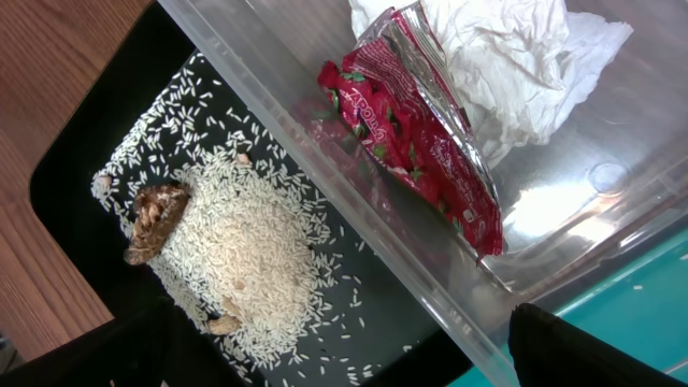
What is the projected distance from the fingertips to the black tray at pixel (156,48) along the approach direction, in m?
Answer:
That'd be 0.171 m.
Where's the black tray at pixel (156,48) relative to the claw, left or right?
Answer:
I'm going with left.
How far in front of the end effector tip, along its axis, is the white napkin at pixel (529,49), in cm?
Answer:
The white napkin at pixel (529,49): 10.2 cm.
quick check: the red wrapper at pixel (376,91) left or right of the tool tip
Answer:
Going by the photo, right.
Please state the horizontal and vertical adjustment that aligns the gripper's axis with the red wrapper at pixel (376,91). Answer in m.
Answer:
You'd move 0.017 m right and 0.041 m up.
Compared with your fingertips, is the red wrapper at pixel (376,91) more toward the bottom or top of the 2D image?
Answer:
The red wrapper at pixel (376,91) is closer to the top edge than the fingertips.
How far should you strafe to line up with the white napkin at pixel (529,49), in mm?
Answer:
Approximately 85 mm right.
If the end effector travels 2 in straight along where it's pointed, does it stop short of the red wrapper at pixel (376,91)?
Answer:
Yes.
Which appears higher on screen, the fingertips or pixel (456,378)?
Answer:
The fingertips are higher in the picture.
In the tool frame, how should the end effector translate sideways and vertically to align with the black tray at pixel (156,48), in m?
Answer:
You'd move 0.121 m left and 0.058 m up.
